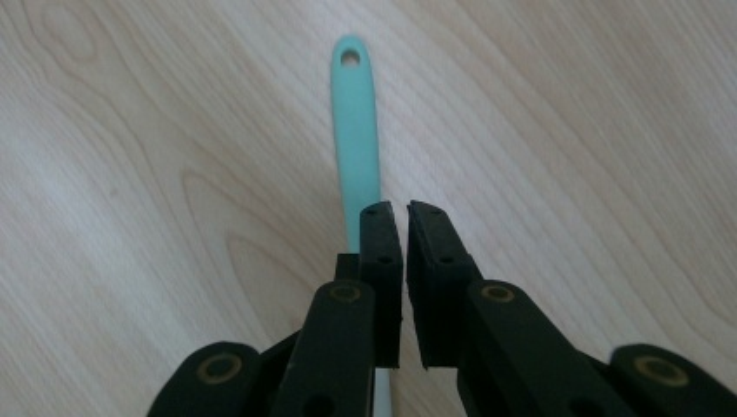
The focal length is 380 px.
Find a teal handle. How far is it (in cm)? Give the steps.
Location: (351, 80)
Endpoints: (336, 146), (376, 143)
Apparent size = √((376 − 336)² + (146 − 143)²) = 40 px
Physical size ≈ 1.4 cm
Depth = focal length × physical size ÷ apparent size = 380 × 1.4 ÷ 40 = 13.3 cm
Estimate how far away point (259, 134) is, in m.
0.137
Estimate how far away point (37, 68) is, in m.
0.136
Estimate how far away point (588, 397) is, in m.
0.047
